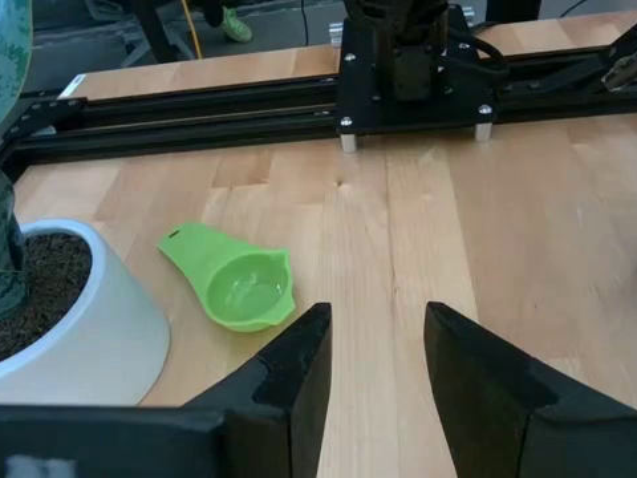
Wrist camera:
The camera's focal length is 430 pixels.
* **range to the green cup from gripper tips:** 170 mm
